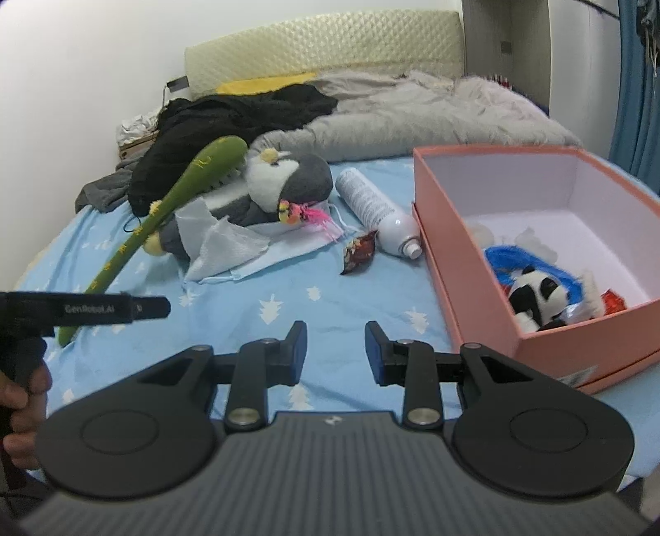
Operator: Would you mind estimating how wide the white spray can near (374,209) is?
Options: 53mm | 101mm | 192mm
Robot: 53mm
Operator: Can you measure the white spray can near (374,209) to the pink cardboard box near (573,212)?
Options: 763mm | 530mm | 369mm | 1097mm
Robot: 369mm
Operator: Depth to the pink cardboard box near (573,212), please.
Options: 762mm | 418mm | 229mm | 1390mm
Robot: 418mm
